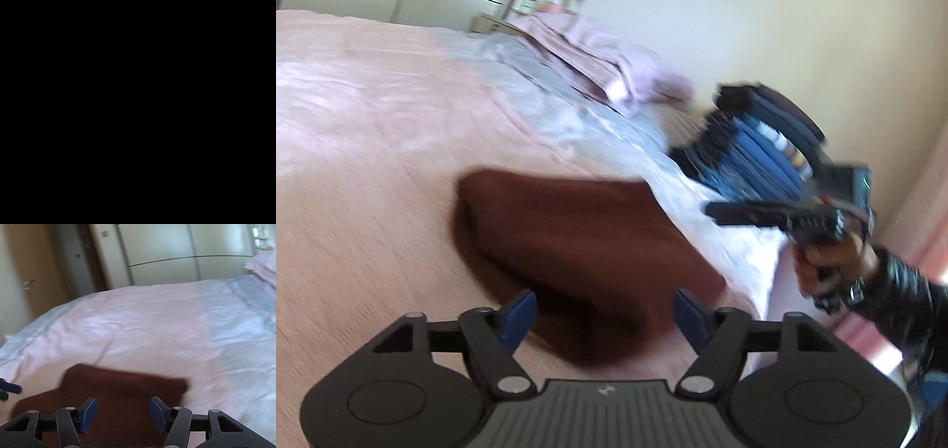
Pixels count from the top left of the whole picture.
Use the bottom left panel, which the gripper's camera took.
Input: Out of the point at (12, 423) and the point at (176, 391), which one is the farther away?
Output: The point at (176, 391).
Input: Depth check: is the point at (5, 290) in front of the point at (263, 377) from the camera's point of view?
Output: Nope.
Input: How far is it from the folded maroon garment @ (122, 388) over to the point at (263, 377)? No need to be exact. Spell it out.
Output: Two hundred eighty-nine millimetres.
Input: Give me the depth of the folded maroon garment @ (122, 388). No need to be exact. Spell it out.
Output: Three hundred two millimetres.
